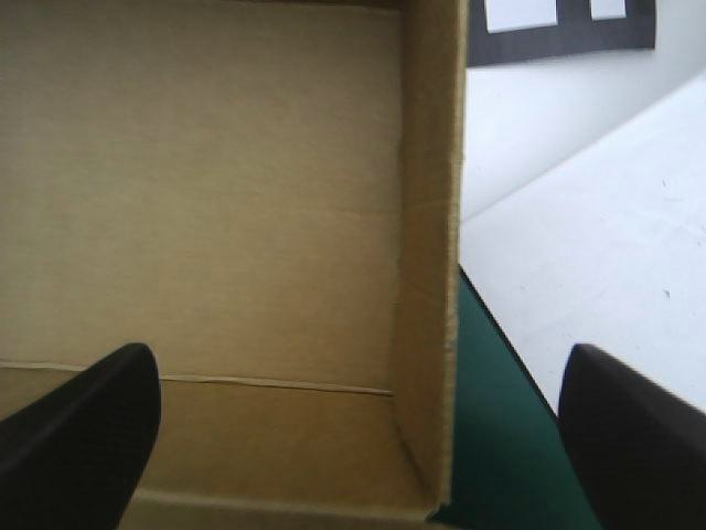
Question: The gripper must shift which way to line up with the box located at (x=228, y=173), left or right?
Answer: Left.

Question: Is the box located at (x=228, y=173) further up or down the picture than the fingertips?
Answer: Up.

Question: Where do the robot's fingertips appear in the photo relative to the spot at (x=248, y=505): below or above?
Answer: Above.

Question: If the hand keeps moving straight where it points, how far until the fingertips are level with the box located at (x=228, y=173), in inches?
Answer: 6.0 in.

